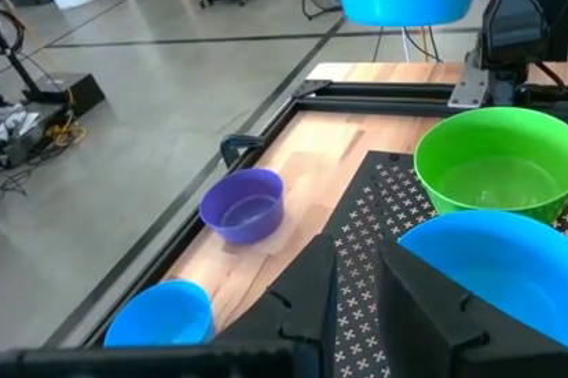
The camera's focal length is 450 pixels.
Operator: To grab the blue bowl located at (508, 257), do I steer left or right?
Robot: Looks like right.
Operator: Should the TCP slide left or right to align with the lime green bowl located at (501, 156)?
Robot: right
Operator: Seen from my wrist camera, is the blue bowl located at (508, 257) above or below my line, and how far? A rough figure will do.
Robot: Offset is 9cm down.
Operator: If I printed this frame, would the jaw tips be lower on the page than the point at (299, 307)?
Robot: No.
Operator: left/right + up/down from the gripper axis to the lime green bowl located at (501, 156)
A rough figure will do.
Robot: The gripper should go 14cm right and 5cm down.
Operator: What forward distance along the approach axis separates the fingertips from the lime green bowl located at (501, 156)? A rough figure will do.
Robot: 26cm ahead.
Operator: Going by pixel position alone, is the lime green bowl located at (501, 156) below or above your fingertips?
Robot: The lime green bowl located at (501, 156) appears above the fingertips in the image.
